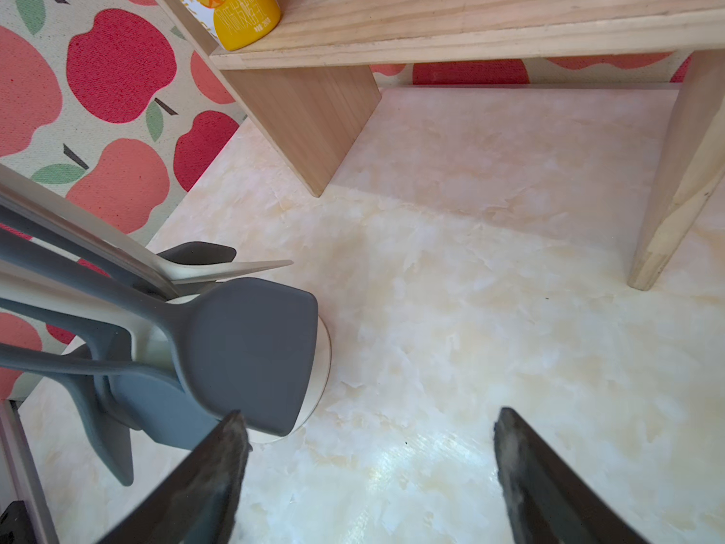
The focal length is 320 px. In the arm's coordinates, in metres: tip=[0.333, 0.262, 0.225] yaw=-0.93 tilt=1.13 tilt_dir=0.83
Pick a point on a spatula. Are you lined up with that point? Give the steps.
Spatula: pixel (253, 356)
Where the gripper would land if lowered straight down: (469, 471)
Error right in the image ≈ -0.115 m
Error up in the image ≈ 0.055 m
Image right, in the arm's axes = (cos(yaw), sin(yaw)) = (cos(-0.93), sin(-0.93)) = (0.598, -0.802)
Image up, in the arm's axes = (-sin(yaw), cos(yaw)) = (0.802, 0.598)
Move = error right × image right + error up × image up = -0.115 × (0.598, -0.802) + 0.055 × (0.802, 0.598) = (-0.025, 0.125) m
Target = tip + move = (0.333, 0.262) + (-0.025, 0.125) = (0.308, 0.387) m
Length of the move = √((-0.025)² + 0.125²) = 0.127 m
Lined up (within 0.02 m)? 0.127 ≥ 0.02, so no
